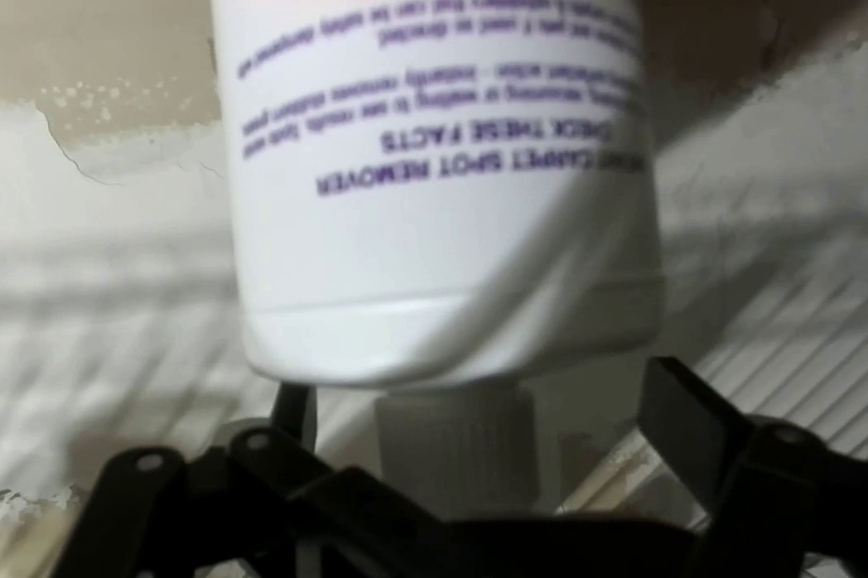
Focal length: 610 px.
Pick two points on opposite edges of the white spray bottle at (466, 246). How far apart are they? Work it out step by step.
Actual size ≈ 7.0 cm
Opposite edges: (237, 267), (657, 230)
Size in the image = √((657 - 237)² + (267 - 230)²) = 422 px
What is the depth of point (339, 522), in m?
0.09
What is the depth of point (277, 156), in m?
0.10
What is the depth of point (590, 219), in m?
0.09
